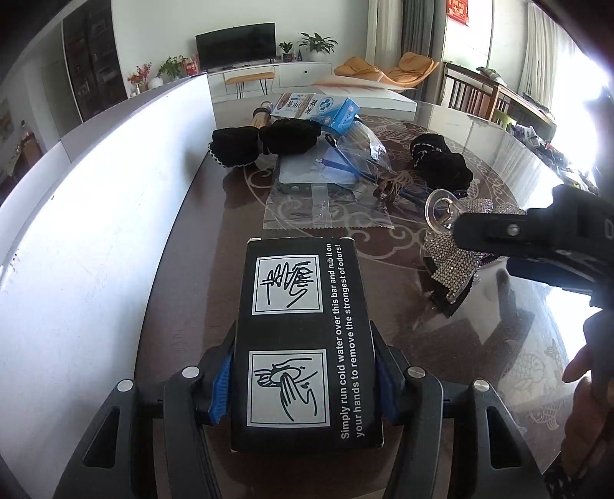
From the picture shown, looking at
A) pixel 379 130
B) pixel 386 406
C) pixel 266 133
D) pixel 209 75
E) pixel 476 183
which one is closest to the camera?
pixel 386 406

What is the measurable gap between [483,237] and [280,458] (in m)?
0.141

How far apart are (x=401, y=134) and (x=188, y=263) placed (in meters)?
0.336

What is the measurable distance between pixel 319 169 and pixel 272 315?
152mm

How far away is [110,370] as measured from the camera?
0.086 meters

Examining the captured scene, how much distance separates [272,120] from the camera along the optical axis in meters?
0.287

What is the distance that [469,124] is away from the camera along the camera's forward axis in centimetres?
40.8

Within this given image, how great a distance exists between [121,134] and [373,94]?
0.471 metres

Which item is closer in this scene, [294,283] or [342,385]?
[342,385]

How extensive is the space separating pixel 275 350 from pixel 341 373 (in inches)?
1.07

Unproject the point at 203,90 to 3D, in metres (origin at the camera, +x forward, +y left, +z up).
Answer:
(0.218, 0.121, 0.221)

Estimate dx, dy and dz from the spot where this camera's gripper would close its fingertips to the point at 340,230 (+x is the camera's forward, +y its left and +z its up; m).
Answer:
(0.041, -0.029, 0.061)

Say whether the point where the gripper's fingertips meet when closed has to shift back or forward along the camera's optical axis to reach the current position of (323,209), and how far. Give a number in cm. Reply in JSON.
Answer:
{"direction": "forward", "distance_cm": 5.4}

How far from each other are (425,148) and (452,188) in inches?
2.18

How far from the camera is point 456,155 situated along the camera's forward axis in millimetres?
175

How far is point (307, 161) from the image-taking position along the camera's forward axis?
20.8 cm

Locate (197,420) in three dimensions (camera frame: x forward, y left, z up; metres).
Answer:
(0.057, 0.032, -0.048)

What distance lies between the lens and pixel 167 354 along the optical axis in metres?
0.118

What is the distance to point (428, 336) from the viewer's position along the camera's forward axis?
0.122 metres

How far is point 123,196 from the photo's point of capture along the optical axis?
0.354 ft

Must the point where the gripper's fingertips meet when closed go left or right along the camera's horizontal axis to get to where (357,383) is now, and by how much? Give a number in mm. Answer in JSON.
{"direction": "right", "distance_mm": 22}

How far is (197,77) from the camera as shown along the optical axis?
0.190 meters

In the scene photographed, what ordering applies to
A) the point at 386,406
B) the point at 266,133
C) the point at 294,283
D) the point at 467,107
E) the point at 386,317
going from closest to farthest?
the point at 386,406 → the point at 294,283 → the point at 386,317 → the point at 266,133 → the point at 467,107

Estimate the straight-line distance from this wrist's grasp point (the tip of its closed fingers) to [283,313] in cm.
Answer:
3.7

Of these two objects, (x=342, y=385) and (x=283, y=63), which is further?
(x=283, y=63)

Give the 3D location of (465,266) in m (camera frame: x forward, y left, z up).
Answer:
(0.115, -0.098, 0.000)
